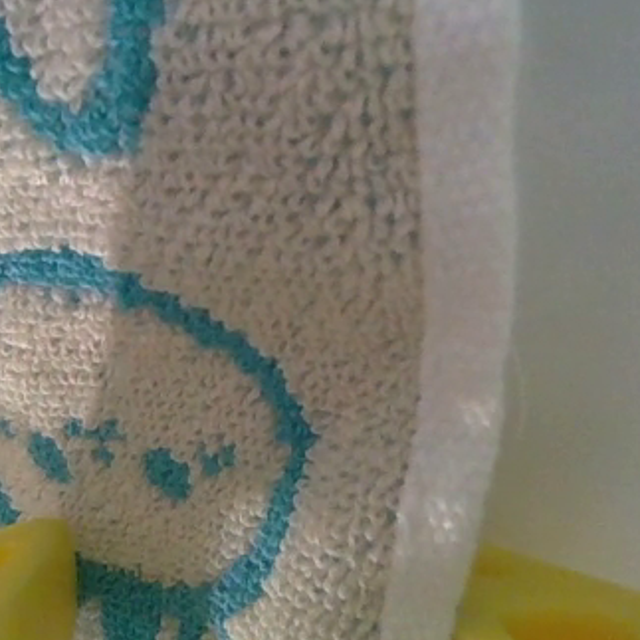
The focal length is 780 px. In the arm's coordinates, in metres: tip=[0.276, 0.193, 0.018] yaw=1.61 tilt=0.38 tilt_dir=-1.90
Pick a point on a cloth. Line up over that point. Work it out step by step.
Cloth: pixel (52, 143)
Where the gripper would land: (230, 561)
Error right in the picture ≈ -0.014 m
Error up in the picture ≈ 0.051 m
Picture right, in the arm's axes = (cos(yaw), sin(yaw)) = (cos(1.61), sin(1.61)) = (-0.039, 0.999)
Picture up, in the arm's axes = (-sin(yaw), cos(yaw)) = (-0.999, -0.039)
Move = error right × picture right + error up × picture up = -0.014 × (-0.039, 0.999) + 0.051 × (-0.999, -0.039) = (-0.050, -0.016) m
Goal = tip + move = (0.276, 0.193) + (-0.050, -0.016) = (0.226, 0.177) m
Distance to move = √((-0.050)² + (-0.016)²) = 0.052 m
Lined up to begin with (within 0.02 m)? 0.052 ≥ 0.02, so no
